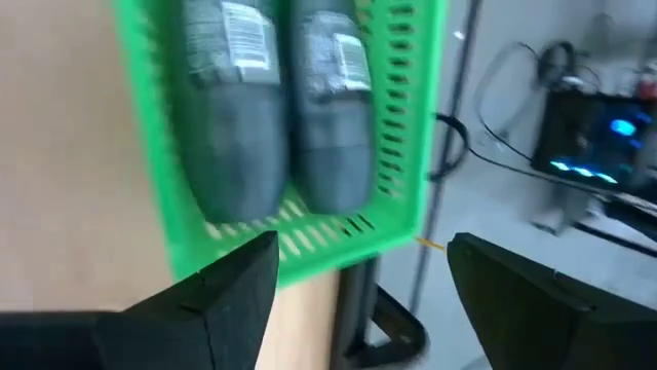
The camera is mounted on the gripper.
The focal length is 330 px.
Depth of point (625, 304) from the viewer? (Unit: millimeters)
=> 61 mm
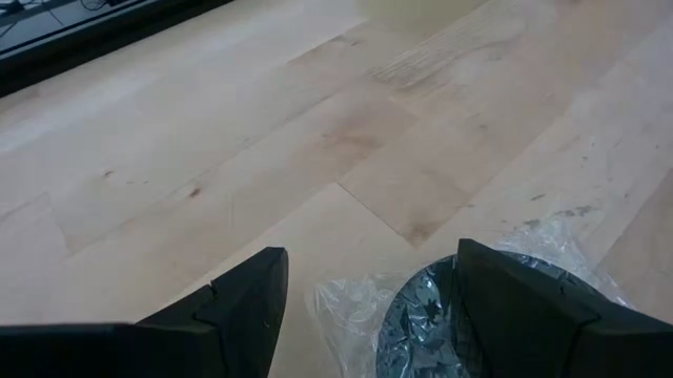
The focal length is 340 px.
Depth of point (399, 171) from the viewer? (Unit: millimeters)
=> 146 mm
